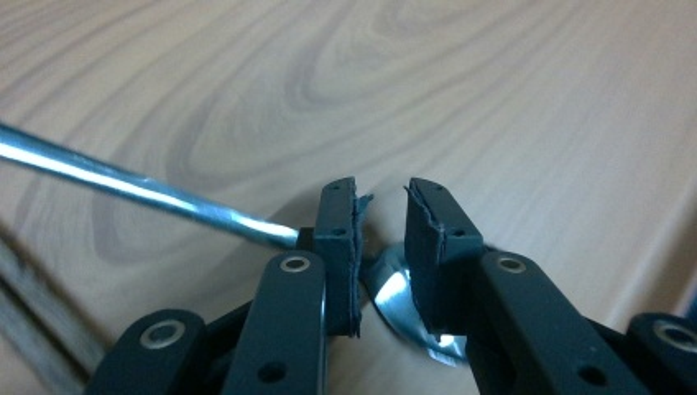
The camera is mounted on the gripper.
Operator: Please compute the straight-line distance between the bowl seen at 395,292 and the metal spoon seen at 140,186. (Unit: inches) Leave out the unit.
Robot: 3.1
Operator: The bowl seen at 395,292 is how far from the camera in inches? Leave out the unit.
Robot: 3.7
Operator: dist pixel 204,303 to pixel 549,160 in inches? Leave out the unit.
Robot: 5.1
